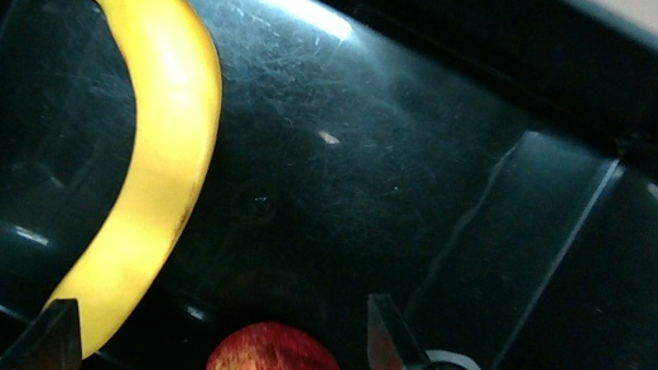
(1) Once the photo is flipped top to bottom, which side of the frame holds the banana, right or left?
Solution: left
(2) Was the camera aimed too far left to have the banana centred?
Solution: no
